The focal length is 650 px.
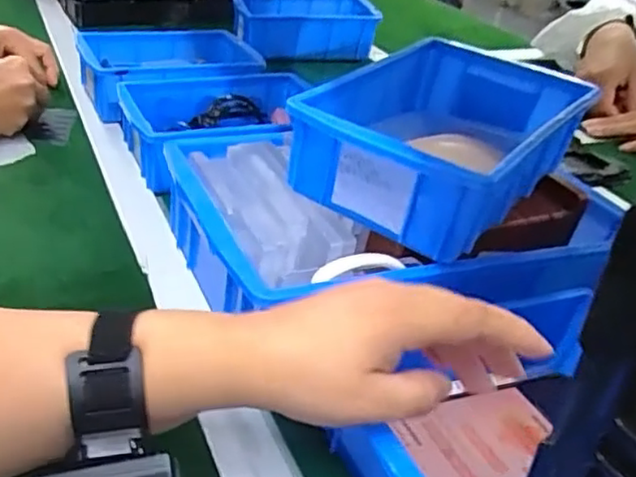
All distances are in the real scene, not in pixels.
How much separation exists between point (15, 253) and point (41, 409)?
24.7 centimetres

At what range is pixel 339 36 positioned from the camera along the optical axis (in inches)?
39.50

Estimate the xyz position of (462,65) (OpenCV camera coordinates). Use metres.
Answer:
(0.108, -0.134, 0.542)

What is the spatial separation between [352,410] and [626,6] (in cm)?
86.8

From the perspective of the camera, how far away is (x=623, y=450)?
0.179 metres

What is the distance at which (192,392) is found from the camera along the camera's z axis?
0.292 meters

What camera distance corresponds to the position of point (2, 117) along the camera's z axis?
1.954ft

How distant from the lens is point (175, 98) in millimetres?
680

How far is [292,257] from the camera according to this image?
44.6cm

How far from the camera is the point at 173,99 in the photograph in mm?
679

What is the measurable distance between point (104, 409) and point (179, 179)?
0.653 feet

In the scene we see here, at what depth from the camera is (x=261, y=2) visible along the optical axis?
103.2 centimetres

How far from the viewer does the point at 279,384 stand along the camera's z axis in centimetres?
29.0

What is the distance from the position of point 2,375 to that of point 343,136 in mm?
229

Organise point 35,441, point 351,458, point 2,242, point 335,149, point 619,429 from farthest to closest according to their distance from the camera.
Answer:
point 2,242, point 335,149, point 351,458, point 35,441, point 619,429

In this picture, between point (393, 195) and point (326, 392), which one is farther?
point (393, 195)

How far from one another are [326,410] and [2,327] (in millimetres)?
158

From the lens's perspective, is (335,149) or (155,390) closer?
(155,390)

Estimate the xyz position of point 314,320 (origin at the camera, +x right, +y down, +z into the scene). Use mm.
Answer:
(-2, 38, 302)

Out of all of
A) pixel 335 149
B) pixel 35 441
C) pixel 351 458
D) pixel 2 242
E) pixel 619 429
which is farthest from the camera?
pixel 2 242

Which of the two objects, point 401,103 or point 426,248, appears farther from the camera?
point 401,103

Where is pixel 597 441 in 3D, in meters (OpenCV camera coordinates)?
(0.071, 0.053, 0.184)

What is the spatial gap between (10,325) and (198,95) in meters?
0.448
